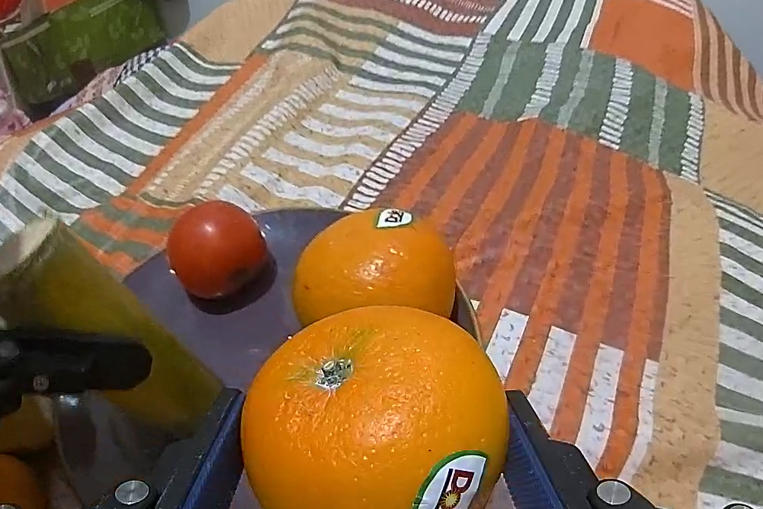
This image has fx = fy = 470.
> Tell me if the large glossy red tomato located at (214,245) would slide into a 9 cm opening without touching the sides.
yep
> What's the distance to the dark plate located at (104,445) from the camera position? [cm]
16.8 cm or so.
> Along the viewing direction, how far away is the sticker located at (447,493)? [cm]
8.2 cm, roughly.
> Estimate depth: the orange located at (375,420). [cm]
The depth is 8.3 cm.
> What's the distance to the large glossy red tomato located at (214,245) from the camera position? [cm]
That's 21.2 cm.
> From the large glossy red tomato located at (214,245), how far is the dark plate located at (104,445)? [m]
That's roughly 0.104 m.
